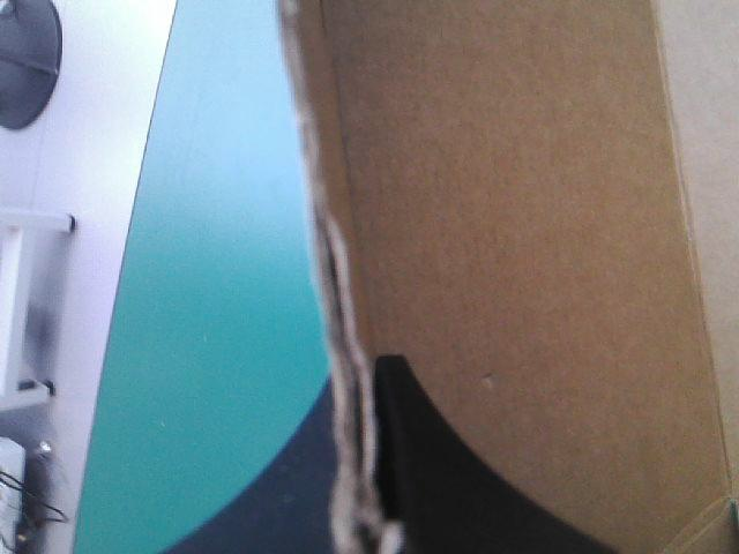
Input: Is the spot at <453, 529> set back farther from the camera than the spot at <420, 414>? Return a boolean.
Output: False
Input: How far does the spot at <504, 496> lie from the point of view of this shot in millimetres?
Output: 69 mm.
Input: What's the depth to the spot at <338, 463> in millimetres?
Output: 78 mm.
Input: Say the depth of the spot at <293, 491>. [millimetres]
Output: 71 mm.
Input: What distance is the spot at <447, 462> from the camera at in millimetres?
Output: 77 mm.
